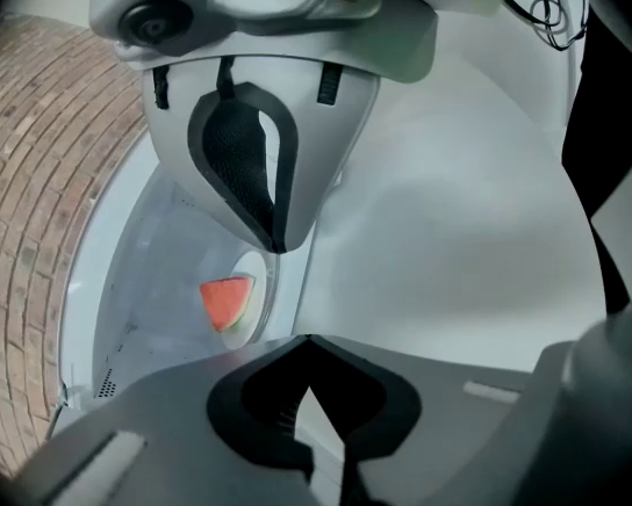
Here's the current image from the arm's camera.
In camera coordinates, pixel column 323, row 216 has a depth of 24.7 cm.
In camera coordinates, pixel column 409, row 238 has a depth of 15.5 cm.
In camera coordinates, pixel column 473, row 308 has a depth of 10.0 cm.
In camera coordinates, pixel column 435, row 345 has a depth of 10.9 cm.
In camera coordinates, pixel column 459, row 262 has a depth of 11.8 cm.
